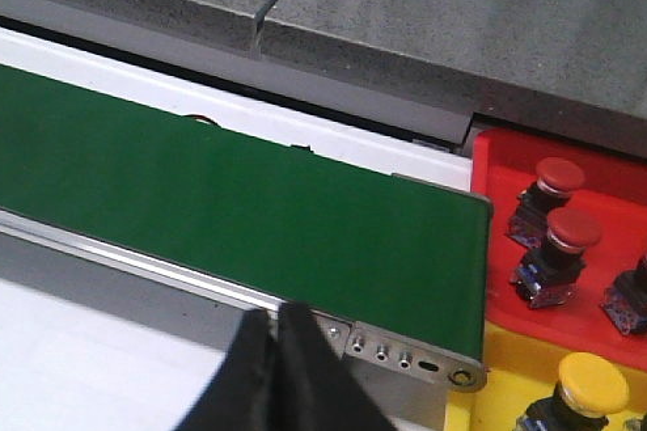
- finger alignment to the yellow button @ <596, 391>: 173 mm to the right and 162 mm down
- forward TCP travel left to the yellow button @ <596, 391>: 196 mm
